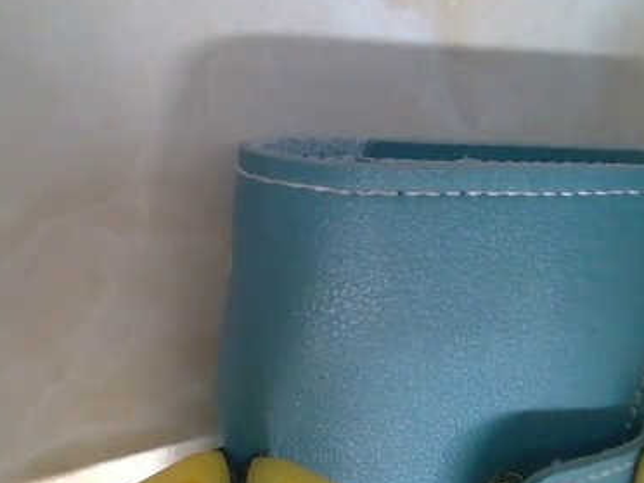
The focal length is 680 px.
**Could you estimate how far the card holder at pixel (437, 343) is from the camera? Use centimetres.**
~9.4 cm

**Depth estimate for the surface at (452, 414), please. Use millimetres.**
~100 mm

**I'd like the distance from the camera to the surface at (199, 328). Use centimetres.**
~9.7 cm

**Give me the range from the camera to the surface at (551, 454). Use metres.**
~0.111 m

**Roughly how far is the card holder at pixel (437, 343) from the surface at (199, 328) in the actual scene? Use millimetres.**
~33 mm

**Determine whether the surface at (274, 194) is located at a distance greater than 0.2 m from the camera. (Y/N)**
N

